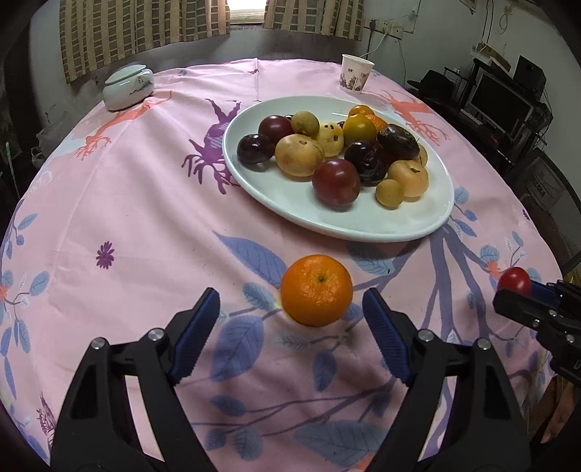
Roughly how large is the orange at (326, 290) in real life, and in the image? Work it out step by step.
Actual span ≈ 4.4 cm
Opposite edges: (279, 290), (353, 290)
Span in pixels = 353 − 279 = 74 px
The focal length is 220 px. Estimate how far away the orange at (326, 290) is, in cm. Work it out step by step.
Distance = focal length × actual span ÷ span in pixels = 220 × 4.4 ÷ 74 = 13.1 cm
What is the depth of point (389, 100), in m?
0.394
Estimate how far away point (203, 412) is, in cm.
9.4
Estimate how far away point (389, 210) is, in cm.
19.8
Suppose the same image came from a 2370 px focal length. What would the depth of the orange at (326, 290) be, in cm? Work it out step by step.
Distance = focal length × actual span ÷ span in pixels = 2370 × 4.4 ÷ 74 = 140.9 cm
